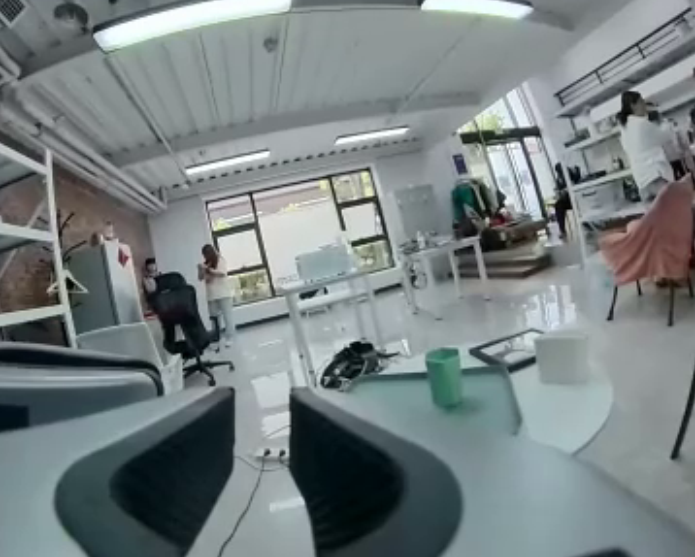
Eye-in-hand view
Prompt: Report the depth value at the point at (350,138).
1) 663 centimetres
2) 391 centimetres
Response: 2

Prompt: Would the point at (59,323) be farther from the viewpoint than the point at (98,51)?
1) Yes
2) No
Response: 1

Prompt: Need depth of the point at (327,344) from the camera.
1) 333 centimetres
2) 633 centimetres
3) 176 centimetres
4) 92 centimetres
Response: 1

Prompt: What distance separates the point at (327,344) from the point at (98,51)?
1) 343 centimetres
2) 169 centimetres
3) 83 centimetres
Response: 1

